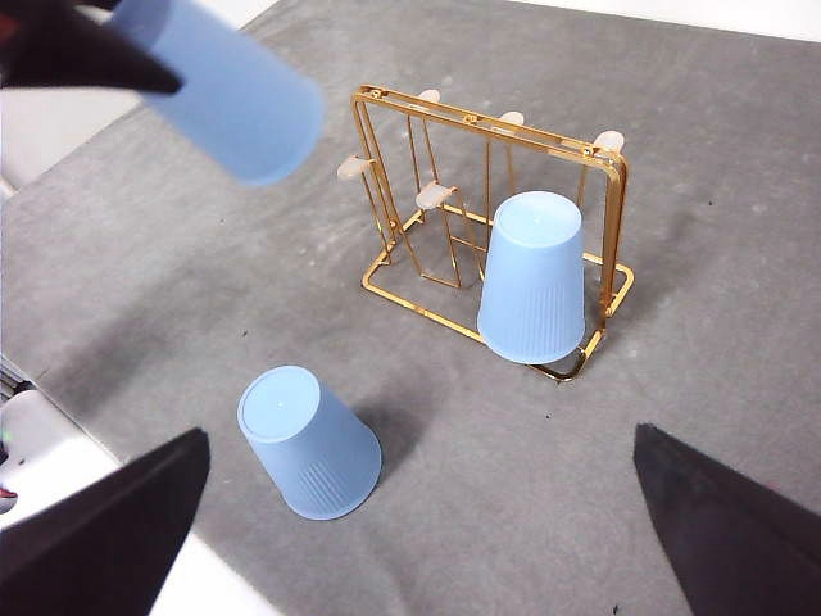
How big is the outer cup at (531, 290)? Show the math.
Real size ≈ 12.2 cm
Endpoints: (531, 193), (531, 363)
Size in the image = 363 - 193 = 170 px
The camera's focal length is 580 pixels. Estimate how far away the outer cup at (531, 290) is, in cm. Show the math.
Distance = focal length × real size / size in the image = 580 × 12.2 / 170 = 41.6 cm
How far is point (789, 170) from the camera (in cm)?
55.0
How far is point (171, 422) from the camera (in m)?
0.516
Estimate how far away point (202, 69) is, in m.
0.202
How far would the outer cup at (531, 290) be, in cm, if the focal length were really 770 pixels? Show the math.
Distance = focal length × real size / size in the image = 770 × 12.2 / 170 = 55.3 cm
